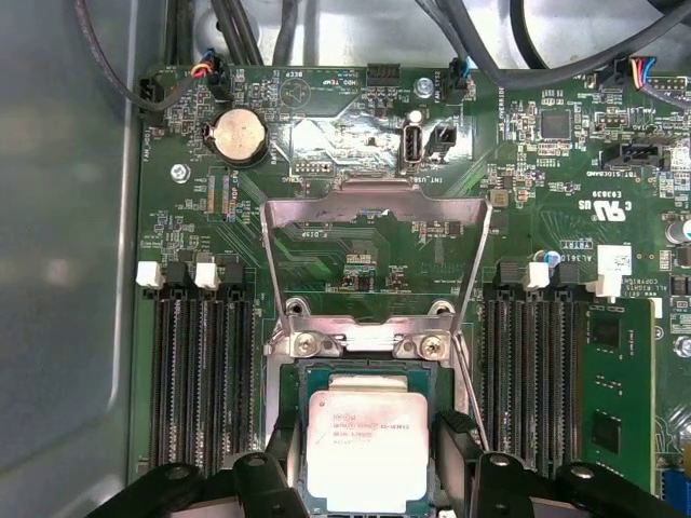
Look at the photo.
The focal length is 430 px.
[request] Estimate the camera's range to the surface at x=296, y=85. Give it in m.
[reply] 0.168 metres.
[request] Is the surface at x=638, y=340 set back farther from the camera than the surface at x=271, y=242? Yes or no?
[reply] No.
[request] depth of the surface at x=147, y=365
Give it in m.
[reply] 0.162 metres.
